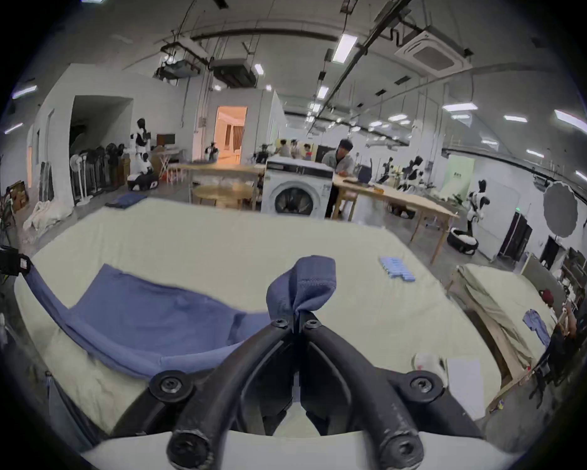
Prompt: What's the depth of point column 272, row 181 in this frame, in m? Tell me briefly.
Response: Point column 272, row 181 sits 1.46m from the camera.

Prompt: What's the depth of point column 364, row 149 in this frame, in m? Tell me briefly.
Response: Point column 364, row 149 sits 6.73m from the camera.

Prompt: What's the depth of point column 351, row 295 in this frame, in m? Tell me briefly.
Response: Point column 351, row 295 sits 0.53m from the camera.

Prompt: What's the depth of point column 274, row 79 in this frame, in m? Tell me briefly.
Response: Point column 274, row 79 sits 5.93m from the camera.

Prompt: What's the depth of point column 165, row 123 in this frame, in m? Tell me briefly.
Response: Point column 165, row 123 sits 3.84m from the camera.

